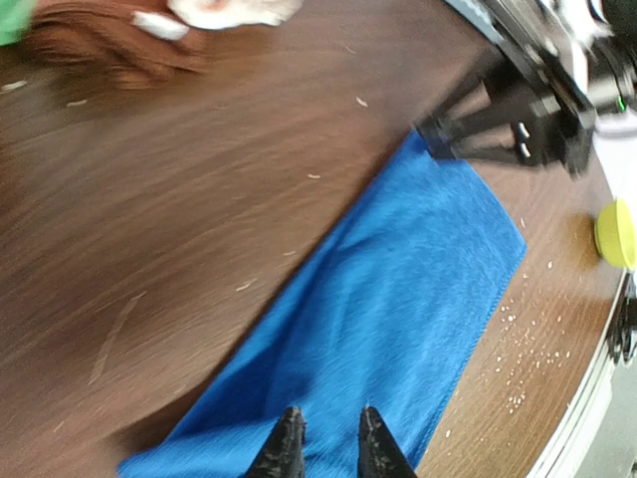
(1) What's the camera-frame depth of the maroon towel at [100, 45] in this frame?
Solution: 13.1 centimetres.
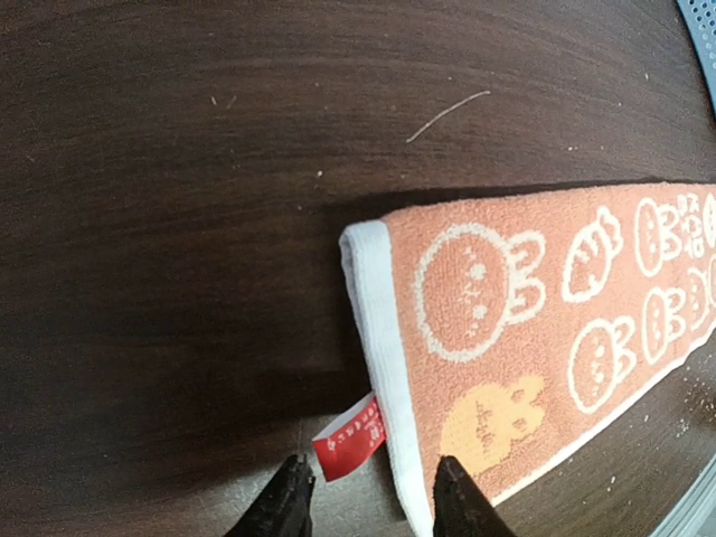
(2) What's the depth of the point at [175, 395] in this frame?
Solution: 10.5 centimetres.
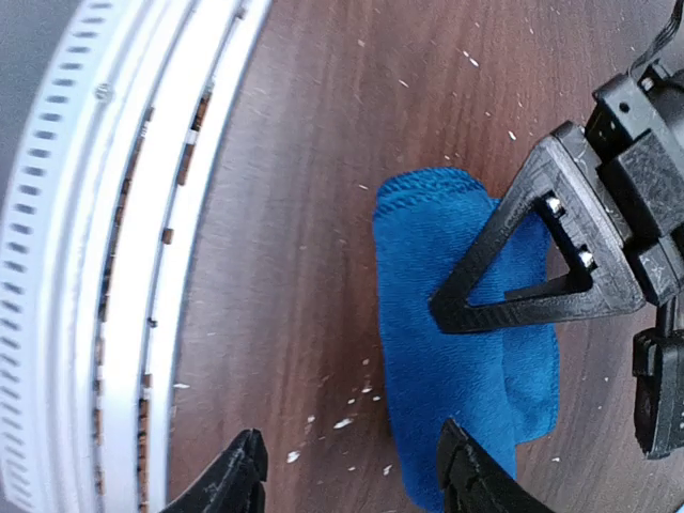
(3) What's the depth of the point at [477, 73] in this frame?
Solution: 19.0 centimetres.
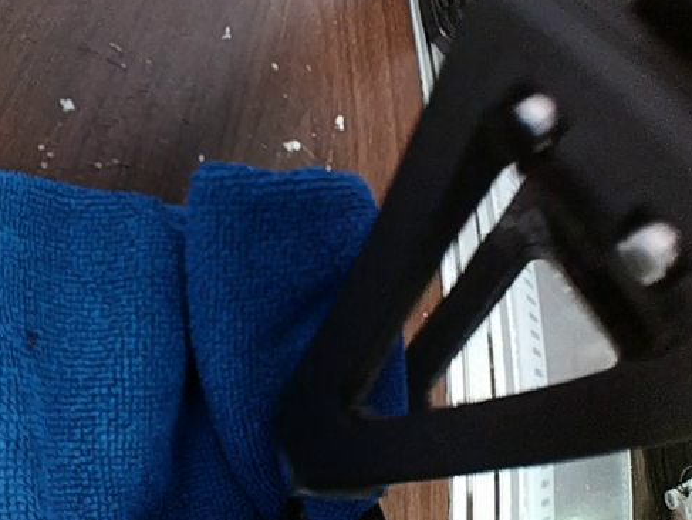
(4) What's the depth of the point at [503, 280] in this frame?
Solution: 11.1 centimetres.
